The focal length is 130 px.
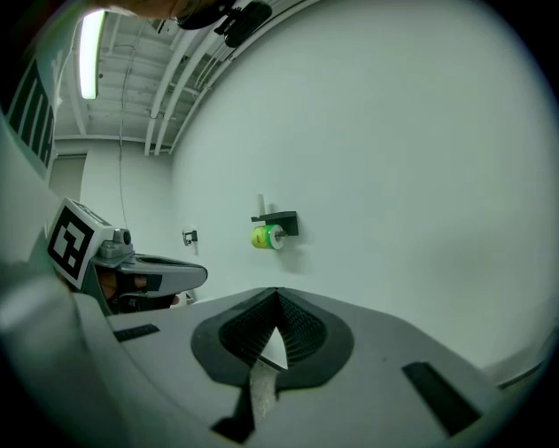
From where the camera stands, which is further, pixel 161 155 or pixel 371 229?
pixel 161 155

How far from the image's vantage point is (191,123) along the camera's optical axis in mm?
1266

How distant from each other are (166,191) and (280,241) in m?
2.379

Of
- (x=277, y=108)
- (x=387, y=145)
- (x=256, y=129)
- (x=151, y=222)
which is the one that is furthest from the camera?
(x=151, y=222)

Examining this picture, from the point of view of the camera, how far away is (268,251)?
0.634 metres

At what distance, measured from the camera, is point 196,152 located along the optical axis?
44.91 inches

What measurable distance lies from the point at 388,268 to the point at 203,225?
1.255 m

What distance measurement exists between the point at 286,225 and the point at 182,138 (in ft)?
6.999

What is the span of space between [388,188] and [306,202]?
28.0 centimetres

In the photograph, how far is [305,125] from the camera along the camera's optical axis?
459 millimetres

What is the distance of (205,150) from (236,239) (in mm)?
854

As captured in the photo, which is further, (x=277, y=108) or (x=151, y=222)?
(x=151, y=222)

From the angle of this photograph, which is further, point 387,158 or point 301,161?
point 301,161

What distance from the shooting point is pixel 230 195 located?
0.790 meters

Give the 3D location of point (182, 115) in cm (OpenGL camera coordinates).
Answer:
(-142.1, 158.8, -137.1)

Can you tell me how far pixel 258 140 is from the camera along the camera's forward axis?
617mm

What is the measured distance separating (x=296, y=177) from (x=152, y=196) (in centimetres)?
238.7

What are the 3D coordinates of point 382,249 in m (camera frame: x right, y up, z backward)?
(0.315, -0.079, -0.352)

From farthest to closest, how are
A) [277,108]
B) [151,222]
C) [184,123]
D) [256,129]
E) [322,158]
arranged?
[151,222] > [184,123] > [256,129] > [277,108] > [322,158]

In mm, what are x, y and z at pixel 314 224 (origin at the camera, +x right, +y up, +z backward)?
(128, -3, -488)

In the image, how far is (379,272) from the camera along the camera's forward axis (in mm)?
358

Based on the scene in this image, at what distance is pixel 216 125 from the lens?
2.896 ft

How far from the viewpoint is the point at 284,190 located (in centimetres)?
55.0
